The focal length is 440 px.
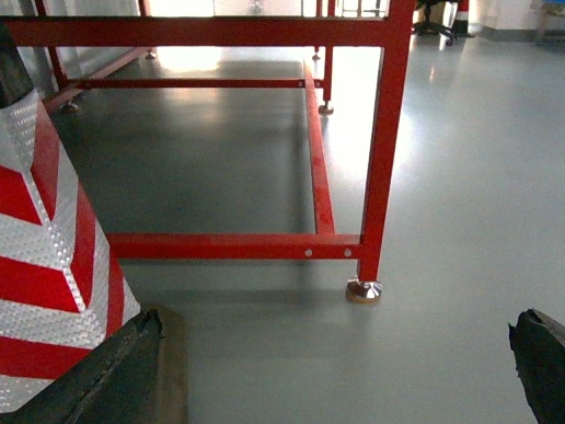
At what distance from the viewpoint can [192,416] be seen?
70.7 cm

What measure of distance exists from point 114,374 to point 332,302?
90.5cm

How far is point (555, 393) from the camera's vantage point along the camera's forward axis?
8.3 centimetres

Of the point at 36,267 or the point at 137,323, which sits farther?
the point at 36,267

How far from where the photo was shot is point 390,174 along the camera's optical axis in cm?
82.6

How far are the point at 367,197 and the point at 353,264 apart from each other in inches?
10.77

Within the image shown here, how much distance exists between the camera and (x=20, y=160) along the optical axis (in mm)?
418

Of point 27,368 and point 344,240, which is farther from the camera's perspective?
point 344,240

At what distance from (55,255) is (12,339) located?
0.419ft

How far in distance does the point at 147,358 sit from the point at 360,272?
0.898 m

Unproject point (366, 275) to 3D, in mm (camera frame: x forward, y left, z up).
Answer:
(964, -184, -141)

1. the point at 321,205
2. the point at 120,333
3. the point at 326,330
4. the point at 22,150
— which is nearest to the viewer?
the point at 120,333

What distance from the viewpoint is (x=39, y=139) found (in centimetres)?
42.2

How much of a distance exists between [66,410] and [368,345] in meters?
0.812

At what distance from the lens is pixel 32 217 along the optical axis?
483 mm

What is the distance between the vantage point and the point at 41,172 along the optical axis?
0.471m

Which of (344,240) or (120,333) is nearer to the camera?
(120,333)

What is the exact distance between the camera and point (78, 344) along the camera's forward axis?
1.840 ft

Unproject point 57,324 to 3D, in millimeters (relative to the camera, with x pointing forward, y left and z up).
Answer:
(545, 278, -140)

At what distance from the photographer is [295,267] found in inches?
42.90

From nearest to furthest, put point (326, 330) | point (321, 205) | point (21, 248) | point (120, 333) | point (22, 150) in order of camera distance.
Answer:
point (120, 333)
point (22, 150)
point (21, 248)
point (326, 330)
point (321, 205)

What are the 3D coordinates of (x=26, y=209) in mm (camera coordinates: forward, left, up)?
(475, 273, 2)

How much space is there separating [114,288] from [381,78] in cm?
53.0
